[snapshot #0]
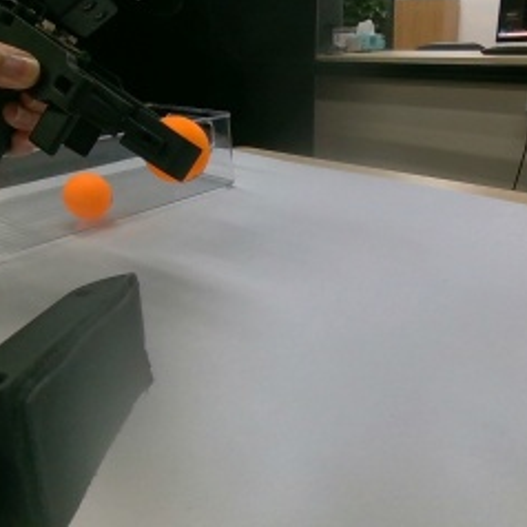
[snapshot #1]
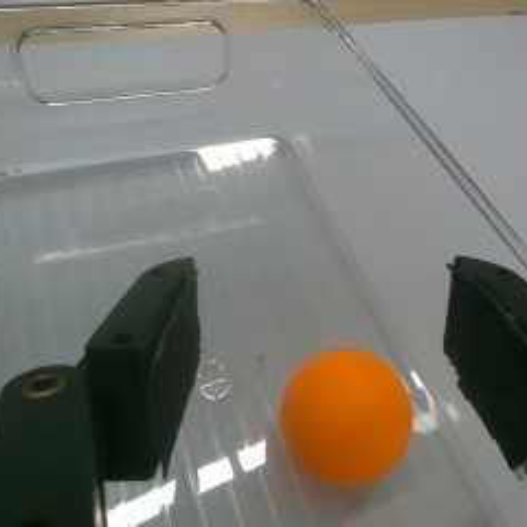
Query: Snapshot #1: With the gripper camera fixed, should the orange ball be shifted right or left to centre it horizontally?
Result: left
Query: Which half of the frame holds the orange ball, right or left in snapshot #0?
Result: left
